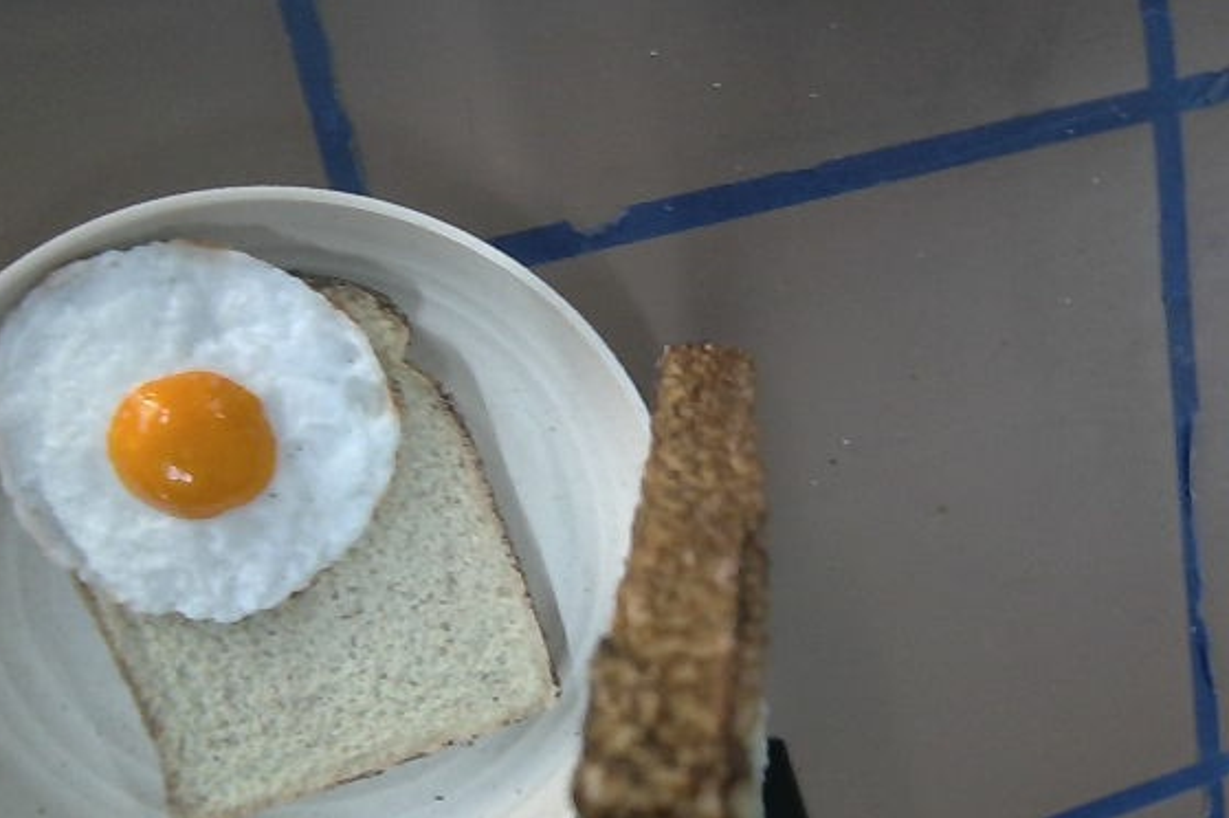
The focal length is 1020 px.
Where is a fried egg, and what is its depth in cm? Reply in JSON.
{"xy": [196, 421], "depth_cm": 23.6}
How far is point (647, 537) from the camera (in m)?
0.134
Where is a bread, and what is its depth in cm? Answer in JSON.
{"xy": [669, 772], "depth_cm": 10.6}
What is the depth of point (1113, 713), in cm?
36.1
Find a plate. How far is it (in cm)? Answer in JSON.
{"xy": [45, 768], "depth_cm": 26.5}
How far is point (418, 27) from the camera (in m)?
0.262
